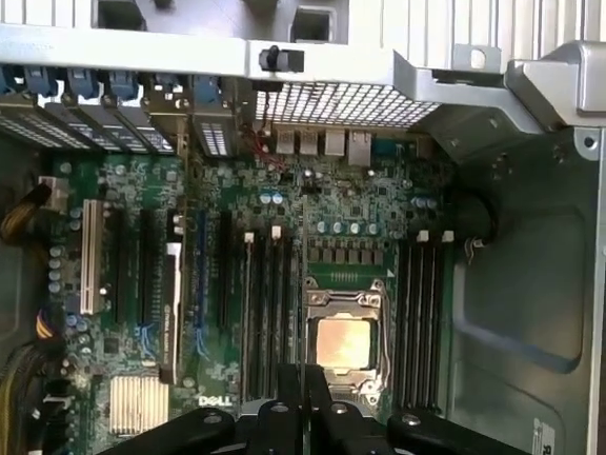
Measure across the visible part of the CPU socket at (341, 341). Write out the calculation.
Real size ≈ 6.6 cm
Endpoints: (307, 342), (388, 340)
Size in the image = √((388 − 307)² + (342 − 340)²) = 81 px
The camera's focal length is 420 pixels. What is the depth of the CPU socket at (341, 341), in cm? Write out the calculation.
Depth = focal length × real size / size in the image = 420 × 6.6 / 81 = 34.2 cm
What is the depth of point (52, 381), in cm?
31.9
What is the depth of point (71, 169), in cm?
31.9
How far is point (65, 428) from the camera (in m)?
0.318
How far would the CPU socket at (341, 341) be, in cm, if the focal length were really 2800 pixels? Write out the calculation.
Depth = focal length × real size / size in the image = 2800 × 6.6 / 81 = 228.1 cm
